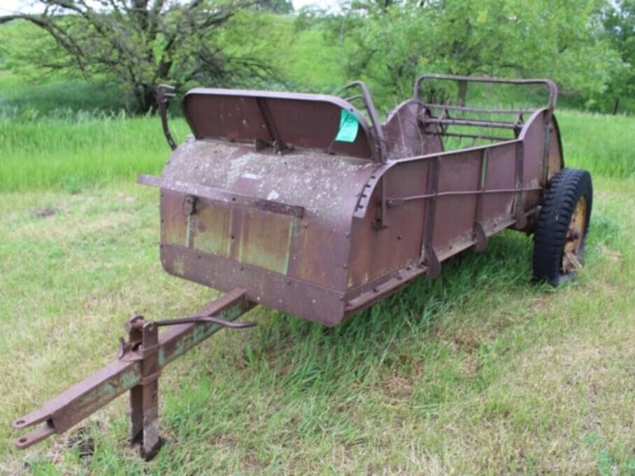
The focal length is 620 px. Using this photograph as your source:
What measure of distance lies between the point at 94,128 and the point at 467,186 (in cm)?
763

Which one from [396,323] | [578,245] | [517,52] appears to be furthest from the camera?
[517,52]

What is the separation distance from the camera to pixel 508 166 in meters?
3.96

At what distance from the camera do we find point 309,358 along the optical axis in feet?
11.0

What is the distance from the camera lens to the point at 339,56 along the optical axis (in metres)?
16.9

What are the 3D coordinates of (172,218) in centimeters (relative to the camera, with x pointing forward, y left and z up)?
(325, 76, 10)

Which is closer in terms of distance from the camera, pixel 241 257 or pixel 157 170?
pixel 241 257

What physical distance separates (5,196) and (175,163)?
430 centimetres

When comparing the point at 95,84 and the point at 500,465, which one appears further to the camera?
the point at 95,84

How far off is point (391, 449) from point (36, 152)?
23.5ft

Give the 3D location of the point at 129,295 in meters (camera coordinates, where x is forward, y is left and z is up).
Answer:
(4.23, 1.29, -0.39)

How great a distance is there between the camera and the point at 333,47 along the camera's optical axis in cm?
1880

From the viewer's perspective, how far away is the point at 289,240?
9.25 feet

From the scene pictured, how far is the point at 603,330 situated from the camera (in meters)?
3.88

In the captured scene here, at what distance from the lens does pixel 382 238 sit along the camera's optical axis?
2854mm

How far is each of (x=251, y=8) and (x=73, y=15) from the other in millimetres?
5826

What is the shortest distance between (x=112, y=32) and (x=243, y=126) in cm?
1053

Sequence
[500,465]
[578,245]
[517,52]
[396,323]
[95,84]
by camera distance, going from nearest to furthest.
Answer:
[500,465] → [396,323] → [578,245] → [517,52] → [95,84]

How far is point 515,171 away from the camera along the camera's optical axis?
4.07 m

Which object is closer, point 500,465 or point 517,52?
point 500,465

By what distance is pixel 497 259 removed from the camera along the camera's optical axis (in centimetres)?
481

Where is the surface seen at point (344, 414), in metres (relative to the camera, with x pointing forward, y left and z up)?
(3.00, -0.13, -0.85)

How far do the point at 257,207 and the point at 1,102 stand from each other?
1642cm
